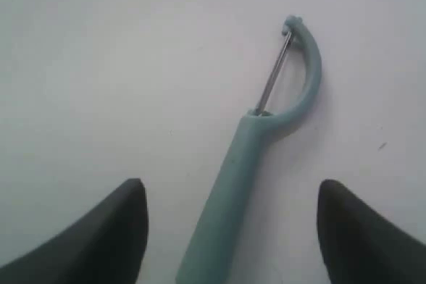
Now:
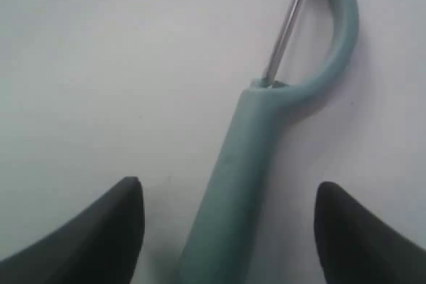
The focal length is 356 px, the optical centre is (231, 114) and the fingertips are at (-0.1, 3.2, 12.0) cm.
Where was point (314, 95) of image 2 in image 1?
[290, 122]
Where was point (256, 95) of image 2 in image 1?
[251, 121]
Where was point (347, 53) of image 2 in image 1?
[314, 94]
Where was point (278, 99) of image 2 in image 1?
[266, 124]
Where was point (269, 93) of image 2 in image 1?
[260, 119]
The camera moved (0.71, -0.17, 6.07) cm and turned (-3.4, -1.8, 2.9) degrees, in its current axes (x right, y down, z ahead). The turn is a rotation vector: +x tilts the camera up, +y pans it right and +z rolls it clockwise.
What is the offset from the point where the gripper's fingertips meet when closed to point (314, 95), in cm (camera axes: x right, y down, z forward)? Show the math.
Match in image 1: (290, 122)
Lens distortion: small
Corrected for the turn = (290, 122) rotated by (3.4, 1.8, -2.9) degrees = (301, 98)
Disparity in x = 301 − 314 = -13 px
Pixels from centre = 301 − 231 = 70 px
Depth = (focal length × move right − pixels from centre × move ahead) / disparity = (356 × 0.71 − 70 × 6.07) / (-13) = (252.76 − 424.9) / (-13) = -172.14 / (-13) = 13.2 cm
Right of the camera = (x − centre x) × depth / focal length = (314 − 231) × 13.2 / 356 = 3.1 cm
Down from the camera = (y − centre y) × depth / focal length = (95 − 114) × 13.2 / 356 = -0.7 cm
From the fingertips = (right, down, depth) − fingertips = (3.1, -0.7, 13.2) − (-0.1, 3.2, 12.0) = (3.2, -3.9, 1.2) cm
Between the fingers? no
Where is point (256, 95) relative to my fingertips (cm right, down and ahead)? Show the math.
Match in image 1: (251, 121)
Lens distortion: small
Corrected for the turn = (251, 121) rotated by (3.4, 1.8, -2.9) degrees = (262, 99)
Disparity in x = 262 − 256 = 6 px, too small to triangulate
Estimated depth ≈ 13.1 cm
Right of the camera = (x − centre x) × depth / focal length = (256 − 231) × 13.1 / 356 = 0.9 cm
Down from the camera = (y − centre y) × depth / focal length = (95 − 114) × 13.1 / 356 = -0.7 cm
From the fingertips = (right, down, depth) − fingertips = (0.9, -0.7, 13.1) − (-0.1, 3.2, 12.0) = (1.0, -3.9, 1.1) cm
Between the fingers? no
